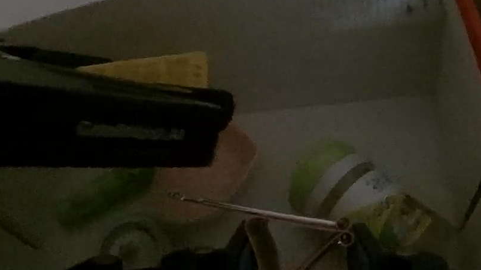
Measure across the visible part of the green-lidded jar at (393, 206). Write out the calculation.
Physical size ≈ 8.4 cm
Edge pixels: (296, 166), (456, 233)
Size in the image = √((456 - 296)² + (233 - 166)²) = 173 px
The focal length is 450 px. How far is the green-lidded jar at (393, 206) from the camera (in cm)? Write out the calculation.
Depth = focal length · physical size / size in the image = 450 · 8.4 / 173 = 21.8 cm
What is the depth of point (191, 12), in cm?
23.1
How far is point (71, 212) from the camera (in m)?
0.26
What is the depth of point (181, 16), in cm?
23.2
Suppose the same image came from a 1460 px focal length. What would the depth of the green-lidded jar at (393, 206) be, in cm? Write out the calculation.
Depth = focal length · physical size / size in the image = 1460 · 8.4 / 173 = 70.9 cm
